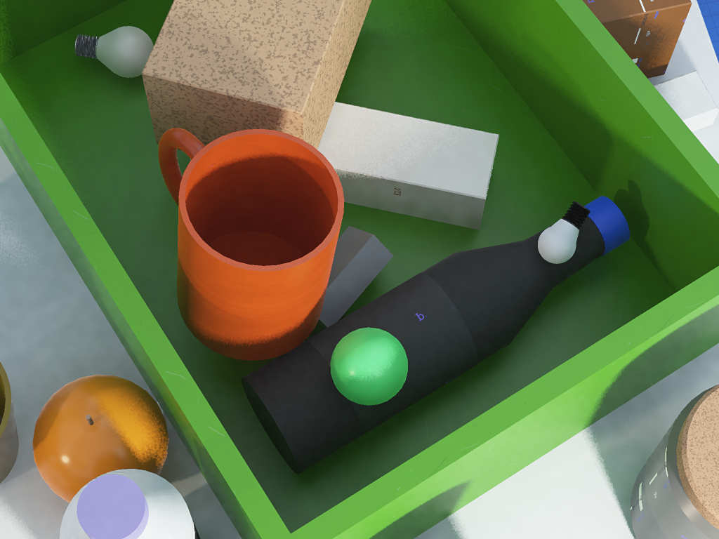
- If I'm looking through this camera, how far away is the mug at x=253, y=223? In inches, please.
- ~31.3 in
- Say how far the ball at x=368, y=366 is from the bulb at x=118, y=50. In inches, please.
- ~11.0 in
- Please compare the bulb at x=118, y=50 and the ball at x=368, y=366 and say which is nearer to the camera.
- the ball
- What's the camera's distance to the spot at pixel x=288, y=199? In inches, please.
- ~30.1 in
